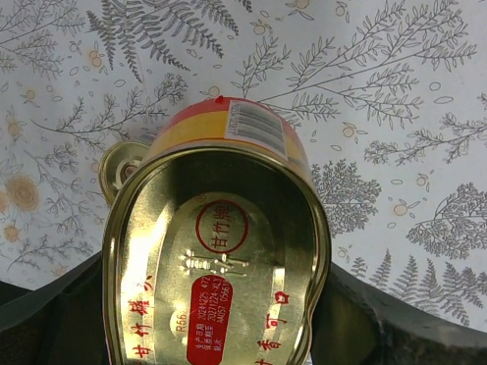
required lateral move for the fern-print cloth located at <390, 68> = Right
the small can located at <216, 253> distance (gripper tips) = 33 millimetres
the fern-print cloth forward offset from the gripper tips along the tool axis = 161 millimetres
